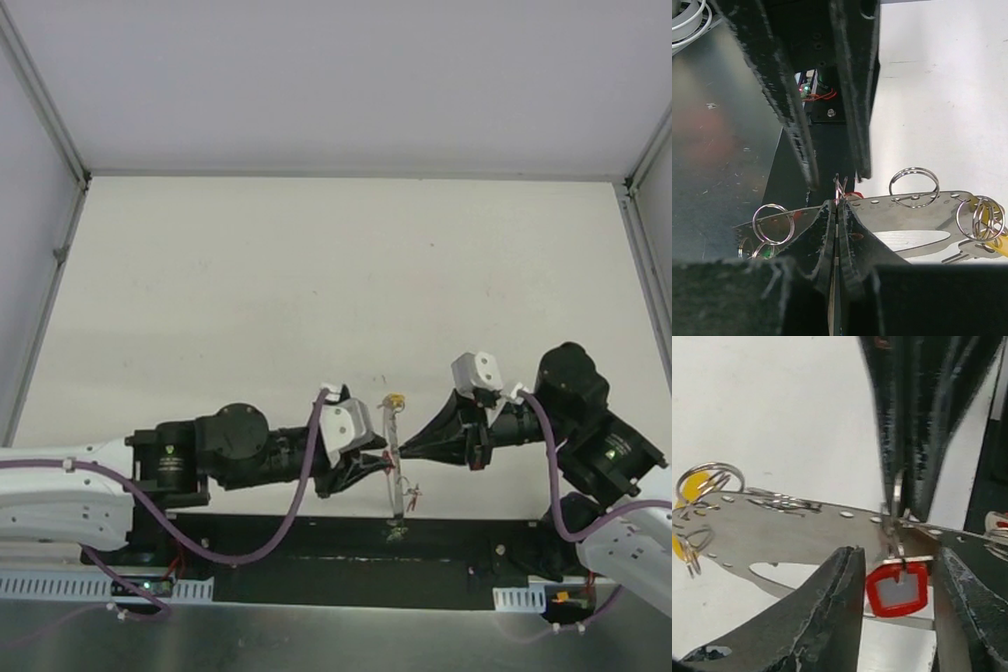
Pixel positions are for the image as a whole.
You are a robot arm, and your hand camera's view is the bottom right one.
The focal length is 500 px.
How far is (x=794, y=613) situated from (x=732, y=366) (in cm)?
42.4

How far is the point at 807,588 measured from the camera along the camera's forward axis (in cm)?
11.0

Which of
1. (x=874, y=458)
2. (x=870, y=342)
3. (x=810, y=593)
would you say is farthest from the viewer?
(x=874, y=458)

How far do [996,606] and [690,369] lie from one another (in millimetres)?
451

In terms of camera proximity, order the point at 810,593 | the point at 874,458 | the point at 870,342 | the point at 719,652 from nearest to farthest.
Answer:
the point at 719,652 → the point at 810,593 → the point at 870,342 → the point at 874,458

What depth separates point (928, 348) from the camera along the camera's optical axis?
0.435 ft

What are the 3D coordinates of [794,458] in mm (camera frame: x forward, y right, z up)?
(431, -37, 38)

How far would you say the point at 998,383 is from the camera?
442mm

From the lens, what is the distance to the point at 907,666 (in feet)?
1.135

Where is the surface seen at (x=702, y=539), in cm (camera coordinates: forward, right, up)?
(19.8, -5.2, -1.4)

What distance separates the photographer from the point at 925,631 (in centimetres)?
35.5

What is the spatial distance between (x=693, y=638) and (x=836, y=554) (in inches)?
10.77

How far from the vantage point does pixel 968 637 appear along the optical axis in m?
0.080

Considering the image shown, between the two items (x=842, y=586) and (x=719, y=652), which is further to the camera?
(x=842, y=586)

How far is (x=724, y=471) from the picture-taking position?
1.398 feet

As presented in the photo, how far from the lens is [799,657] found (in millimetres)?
72

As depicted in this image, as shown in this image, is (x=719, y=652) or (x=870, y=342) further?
(x=870, y=342)

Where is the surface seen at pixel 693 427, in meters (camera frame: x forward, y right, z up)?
(0.455, -0.127, 0.067)

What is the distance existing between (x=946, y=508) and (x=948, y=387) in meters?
0.260

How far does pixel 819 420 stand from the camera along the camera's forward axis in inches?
17.51

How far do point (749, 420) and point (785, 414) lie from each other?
0.107 feet

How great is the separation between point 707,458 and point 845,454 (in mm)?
117

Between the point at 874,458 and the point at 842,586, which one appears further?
the point at 874,458
